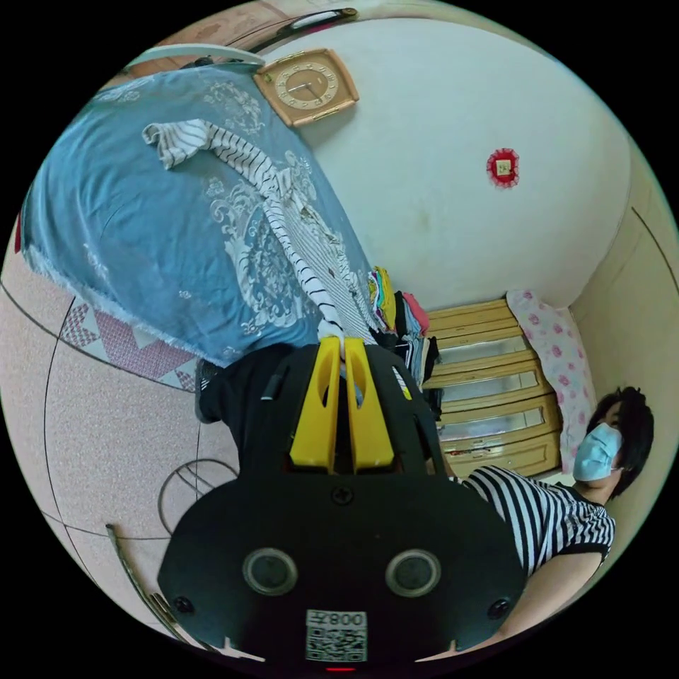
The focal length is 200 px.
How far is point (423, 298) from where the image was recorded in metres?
2.044

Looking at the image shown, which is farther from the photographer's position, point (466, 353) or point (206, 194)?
point (466, 353)

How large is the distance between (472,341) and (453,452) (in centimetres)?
113.6

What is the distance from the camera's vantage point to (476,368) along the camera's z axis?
174.9 centimetres

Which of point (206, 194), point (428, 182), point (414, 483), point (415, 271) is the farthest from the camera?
point (415, 271)

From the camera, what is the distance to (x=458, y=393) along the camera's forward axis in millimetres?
1788

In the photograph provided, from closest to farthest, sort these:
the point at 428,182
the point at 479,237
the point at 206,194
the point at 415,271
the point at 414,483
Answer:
the point at 414,483, the point at 206,194, the point at 428,182, the point at 479,237, the point at 415,271

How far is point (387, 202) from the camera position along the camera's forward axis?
3.507 feet

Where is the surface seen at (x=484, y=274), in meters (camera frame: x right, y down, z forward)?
(1.381, -0.687, 1.577)

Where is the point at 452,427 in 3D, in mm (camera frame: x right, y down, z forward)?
(1090, 807, 1699)

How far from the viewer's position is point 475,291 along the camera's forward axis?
5.965ft

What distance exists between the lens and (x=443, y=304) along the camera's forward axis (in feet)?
6.922

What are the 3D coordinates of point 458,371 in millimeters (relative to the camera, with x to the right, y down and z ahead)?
(1196, 266, 1832)

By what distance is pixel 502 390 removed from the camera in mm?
1563

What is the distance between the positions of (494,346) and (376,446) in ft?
7.634

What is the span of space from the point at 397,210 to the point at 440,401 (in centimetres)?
173.6

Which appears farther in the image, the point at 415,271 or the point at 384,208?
the point at 415,271

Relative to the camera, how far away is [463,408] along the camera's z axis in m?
1.706

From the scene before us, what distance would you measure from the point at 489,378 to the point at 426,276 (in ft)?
3.861

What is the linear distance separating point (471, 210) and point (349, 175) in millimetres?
860

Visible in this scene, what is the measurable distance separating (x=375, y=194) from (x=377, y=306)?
75.3 cm

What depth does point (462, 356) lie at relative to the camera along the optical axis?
1893 millimetres

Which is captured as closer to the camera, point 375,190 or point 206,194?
point 206,194
